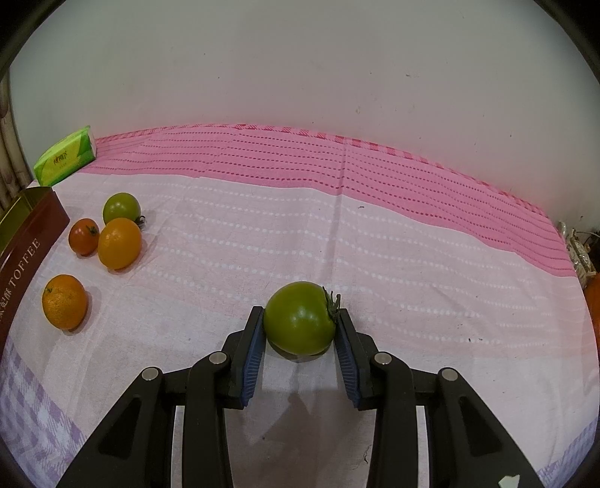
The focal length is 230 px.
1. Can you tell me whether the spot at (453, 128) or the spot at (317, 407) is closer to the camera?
The spot at (317, 407)
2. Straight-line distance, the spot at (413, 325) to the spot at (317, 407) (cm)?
About 7.7 cm
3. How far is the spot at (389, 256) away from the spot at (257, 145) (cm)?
About 20.8 cm
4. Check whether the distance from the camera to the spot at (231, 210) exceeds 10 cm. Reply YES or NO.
YES
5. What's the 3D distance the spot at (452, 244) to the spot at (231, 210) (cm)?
About 20.0 cm
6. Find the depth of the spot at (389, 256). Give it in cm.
About 16.5 cm
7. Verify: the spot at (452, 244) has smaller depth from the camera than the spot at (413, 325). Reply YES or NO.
NO
